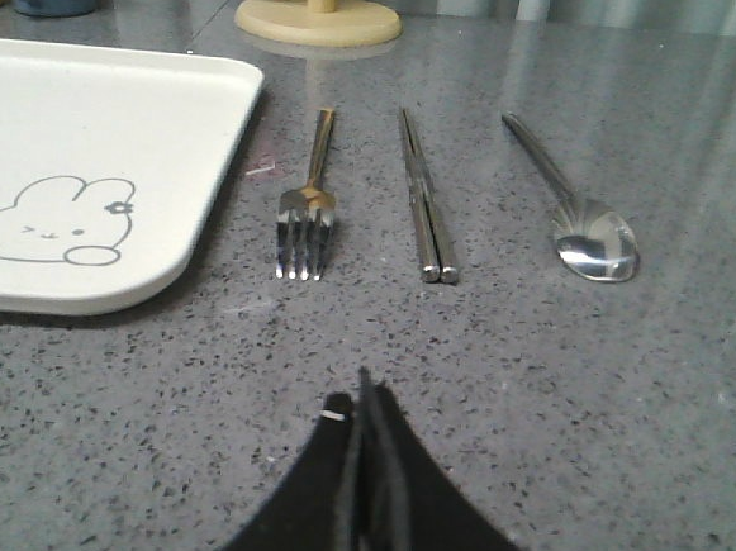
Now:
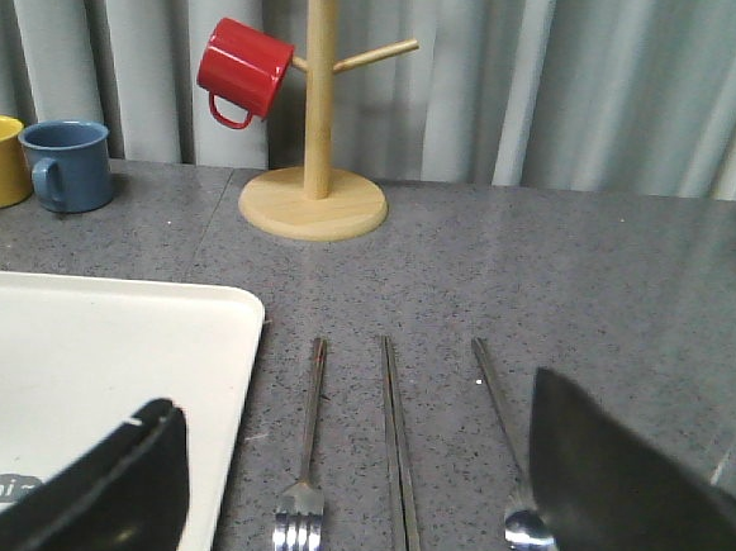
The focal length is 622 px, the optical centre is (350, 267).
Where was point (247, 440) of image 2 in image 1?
[244, 173]
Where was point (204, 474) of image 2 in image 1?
[192, 193]
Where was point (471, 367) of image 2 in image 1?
[503, 134]
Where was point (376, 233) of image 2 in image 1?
[390, 44]
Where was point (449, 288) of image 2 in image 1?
[473, 81]
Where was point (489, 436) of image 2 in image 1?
[527, 180]
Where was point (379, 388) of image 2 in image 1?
[397, 144]
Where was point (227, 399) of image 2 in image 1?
[220, 143]
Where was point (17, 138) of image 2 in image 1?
out of view
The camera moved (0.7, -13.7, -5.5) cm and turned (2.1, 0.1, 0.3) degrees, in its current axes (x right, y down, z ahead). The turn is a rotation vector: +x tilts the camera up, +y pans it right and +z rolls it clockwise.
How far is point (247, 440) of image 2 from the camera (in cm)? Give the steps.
In image 1: (244, 173)
Lens distortion: small
Without the rotation = (244, 173) rotated by (-2.1, -0.1, -0.3) degrees = (243, 197)
Disparity in y = 197 − 440 = -243 px
Pixels from centre = 197 − 267 = -70 px
Depth = (focal length × move down − pixels from centre × move ahead) / disparity = (622 × (-13.7) − (-70) × (-5.5)) / (-243) = (-8521.4 − 385) / (-243) = -8906.4 / (-243) = 36.7 cm
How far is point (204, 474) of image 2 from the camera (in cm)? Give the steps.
In image 1: (192, 193)
Lens distortion: small
Without the rotation = (192, 193) rotated by (-2.1, -0.1, -0.3) degrees = (191, 217)
Disparity in y = 217 − 474 = -257 px
Pixels from centre = 217 − 267 = -50 px
Depth = (focal length × move down − pixels from centre × move ahead) / disparity = (622 × (-13.7) − (-50) × (-5.5)) / (-257) = (-8521.4 − 275) / (-257) = -8796.4 / (-257) = 34.2 cm
